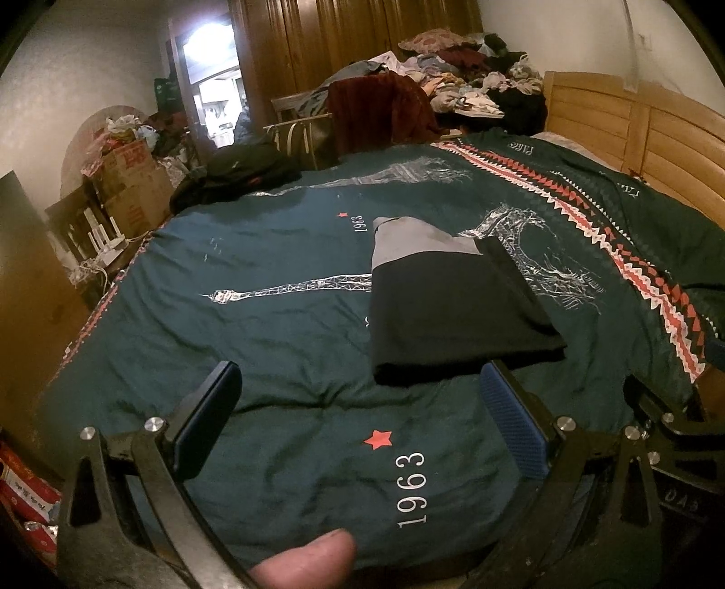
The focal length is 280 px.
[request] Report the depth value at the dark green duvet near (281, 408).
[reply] roughly 0.307m
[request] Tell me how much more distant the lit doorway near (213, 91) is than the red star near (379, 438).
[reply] roughly 1.791m
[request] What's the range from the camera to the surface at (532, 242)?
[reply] roughly 0.486m
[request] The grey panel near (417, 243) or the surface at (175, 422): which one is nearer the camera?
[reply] the surface at (175, 422)
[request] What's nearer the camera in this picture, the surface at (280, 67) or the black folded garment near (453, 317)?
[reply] the black folded garment near (453, 317)
